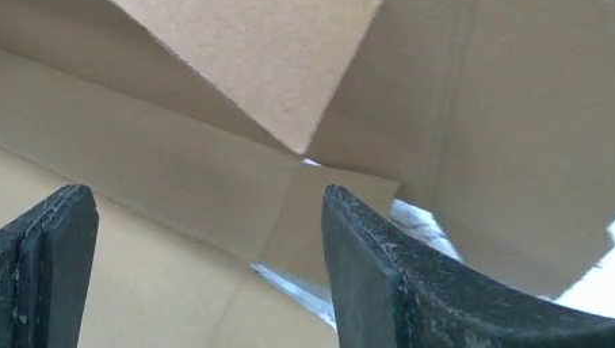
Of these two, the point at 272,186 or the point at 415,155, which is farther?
the point at 272,186

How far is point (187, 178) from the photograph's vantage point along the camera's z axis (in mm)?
308

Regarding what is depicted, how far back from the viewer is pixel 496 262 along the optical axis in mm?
239

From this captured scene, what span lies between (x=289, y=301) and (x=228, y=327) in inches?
1.21

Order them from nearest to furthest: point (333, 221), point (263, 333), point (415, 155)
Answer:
point (333, 221) < point (415, 155) < point (263, 333)

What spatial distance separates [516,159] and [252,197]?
0.153m

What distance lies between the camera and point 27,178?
0.318 meters

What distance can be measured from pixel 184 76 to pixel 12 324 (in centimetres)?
20.1

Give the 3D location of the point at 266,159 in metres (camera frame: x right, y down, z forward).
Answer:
(-0.022, -0.008, 0.308)

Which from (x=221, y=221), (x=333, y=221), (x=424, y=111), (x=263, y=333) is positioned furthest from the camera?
(x=221, y=221)

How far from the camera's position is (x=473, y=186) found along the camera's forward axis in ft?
0.714

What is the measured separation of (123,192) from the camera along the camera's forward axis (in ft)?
1.013

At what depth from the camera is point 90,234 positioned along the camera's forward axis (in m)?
0.139

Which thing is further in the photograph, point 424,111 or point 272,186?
point 272,186

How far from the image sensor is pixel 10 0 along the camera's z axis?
274mm

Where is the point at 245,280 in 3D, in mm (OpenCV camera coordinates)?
(-30, 51, 285)

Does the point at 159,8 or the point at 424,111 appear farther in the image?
the point at 424,111

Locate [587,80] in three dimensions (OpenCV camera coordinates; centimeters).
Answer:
(5.8, -2.0, 13.0)

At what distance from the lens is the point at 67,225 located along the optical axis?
0.117 meters

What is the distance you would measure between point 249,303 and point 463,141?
132 mm

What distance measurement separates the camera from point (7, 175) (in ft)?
1.048

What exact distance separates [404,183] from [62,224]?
18.6 cm

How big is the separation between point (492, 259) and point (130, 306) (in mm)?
167
